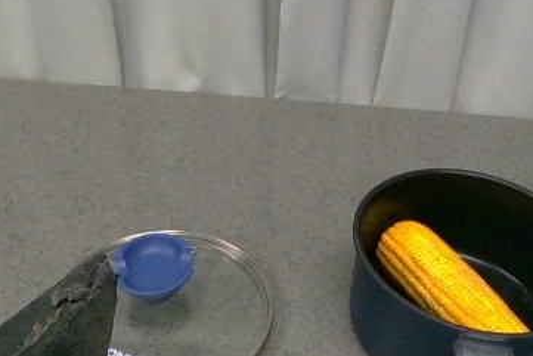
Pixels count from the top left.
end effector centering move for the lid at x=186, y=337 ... 4 inches left, 10 inches down.
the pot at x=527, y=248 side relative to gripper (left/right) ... Right.
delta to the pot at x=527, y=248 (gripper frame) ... 7 inches right, 9 inches down, 11 inches forward.
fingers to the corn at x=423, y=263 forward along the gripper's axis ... 10 inches.
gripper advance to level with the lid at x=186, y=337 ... 9 inches.
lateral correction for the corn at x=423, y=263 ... Right.
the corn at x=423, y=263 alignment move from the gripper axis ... 3 inches right, 8 inches down.
